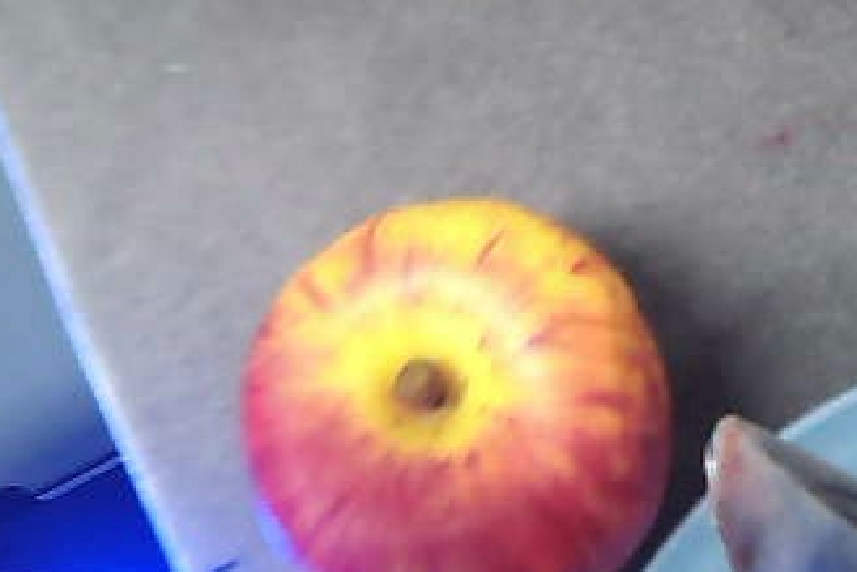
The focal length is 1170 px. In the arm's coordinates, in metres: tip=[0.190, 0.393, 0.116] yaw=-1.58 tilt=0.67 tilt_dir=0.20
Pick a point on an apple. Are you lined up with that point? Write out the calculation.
Apple: at (455, 411)
Spot straight below the gripper: (389, 482)
Gap right in the picture ≈ 0.010 m
Gap up in the picture ≈ 0.010 m
Picture right, in the arm's axes = (cos(yaw), sin(yaw)) = (cos(-1.58), sin(-1.58)) = (-0.009, -1.000)
Picture up, in the arm's axes = (-sin(yaw), cos(yaw)) = (1.000, -0.009)
Move = gap right × picture right + gap up × picture up = 0.010 × (-0.009, -1.000) + 0.010 × (1.000, -0.009) = (0.010, -0.010) m
Target = tip + move = (0.190, 0.393) + (0.010, -0.010) = (0.200, 0.383) m
Length of the move = √(0.010² + (-0.010)²) = 0.014 m
Lined up (within 0.02 m)? 0.014 < 0.02, so yes
